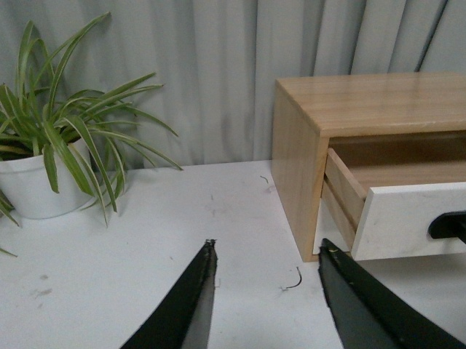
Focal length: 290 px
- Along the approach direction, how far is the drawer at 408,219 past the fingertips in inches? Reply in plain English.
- Along the gripper's pointing direction, the drawer at 408,219 lies ahead of the fingertips by 4.6 inches.
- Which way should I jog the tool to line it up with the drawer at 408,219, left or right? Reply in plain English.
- Horizontally, the drawer at 408,219 is offset from the gripper to the right.
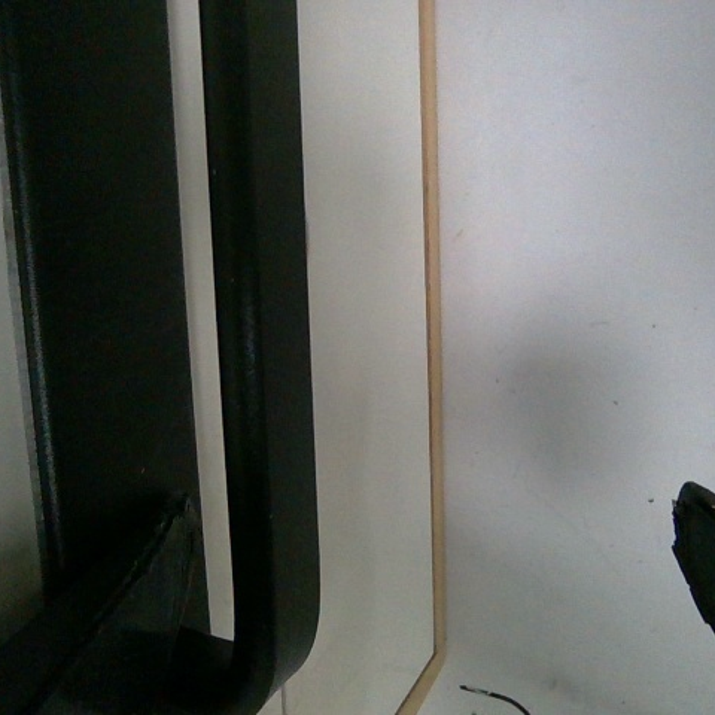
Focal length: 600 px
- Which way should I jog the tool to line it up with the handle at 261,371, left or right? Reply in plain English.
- Horizontally, the handle at 261,371 is offset from the gripper to the left.
